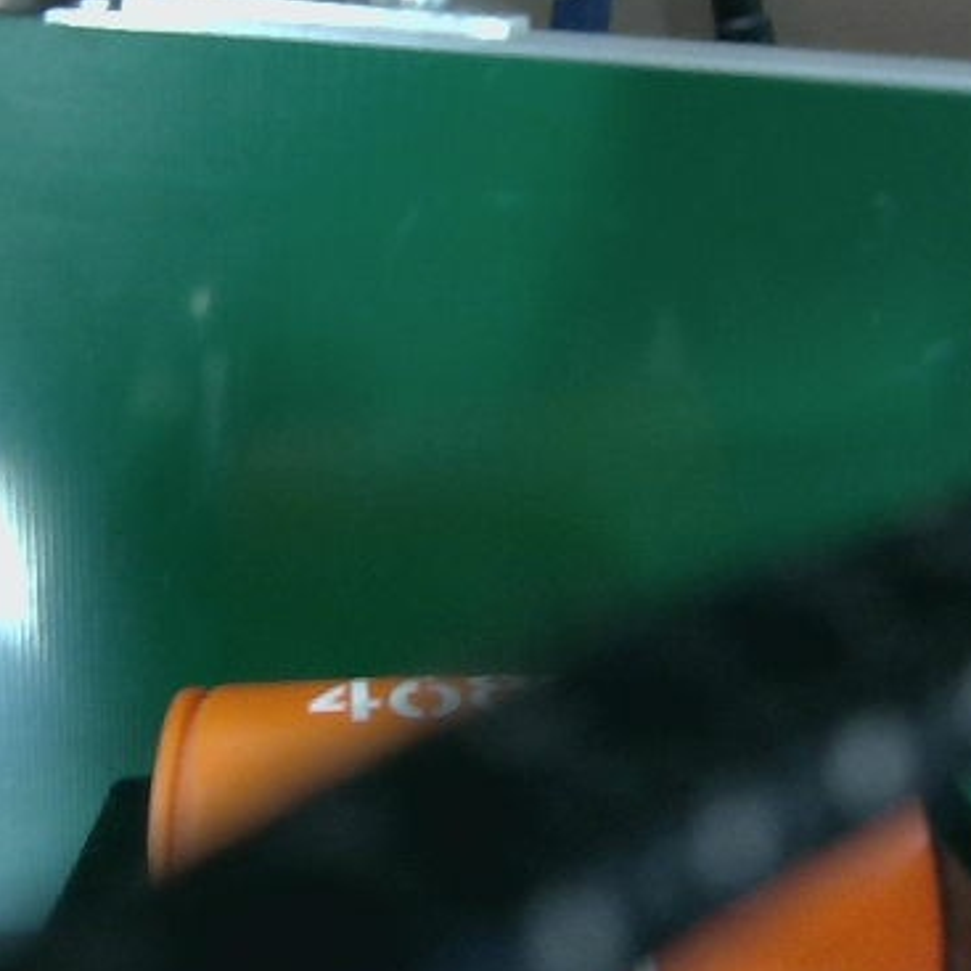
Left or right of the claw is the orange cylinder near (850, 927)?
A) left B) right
B
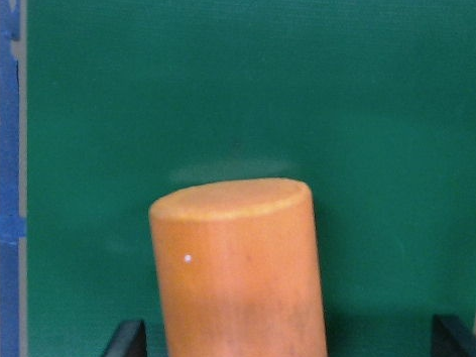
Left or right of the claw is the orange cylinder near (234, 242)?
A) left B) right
A
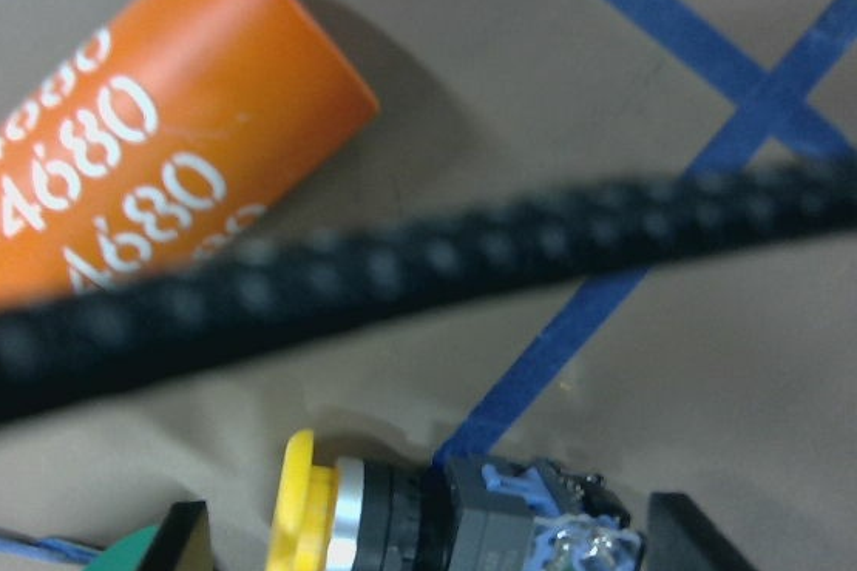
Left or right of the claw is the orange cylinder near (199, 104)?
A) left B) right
A
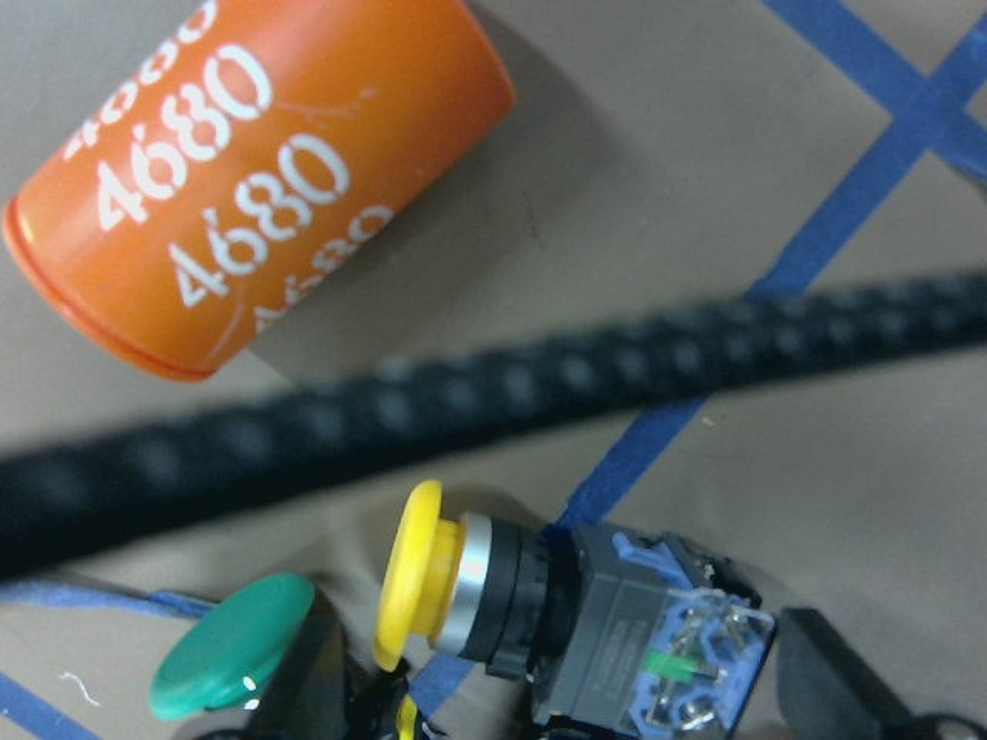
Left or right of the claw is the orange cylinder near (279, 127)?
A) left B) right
A
